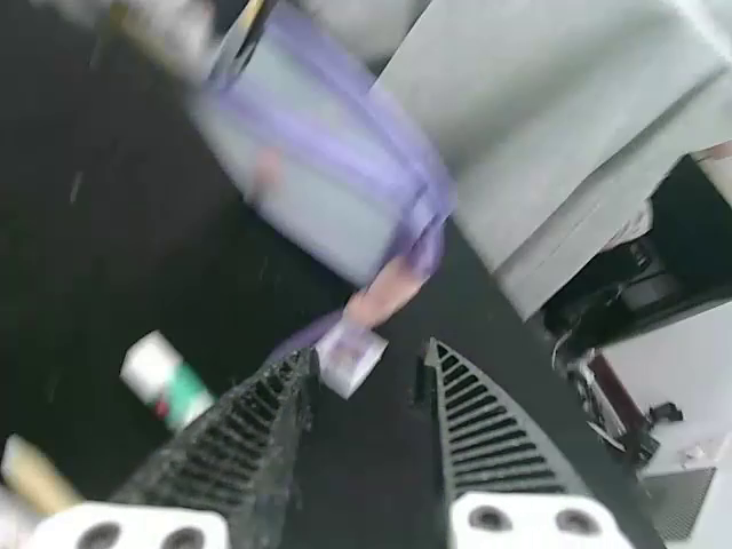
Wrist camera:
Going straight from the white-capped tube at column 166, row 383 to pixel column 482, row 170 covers 49.7 cm.
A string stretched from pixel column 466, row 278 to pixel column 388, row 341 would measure 11.5 cm.
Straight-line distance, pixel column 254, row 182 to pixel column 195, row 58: 11.3 cm.
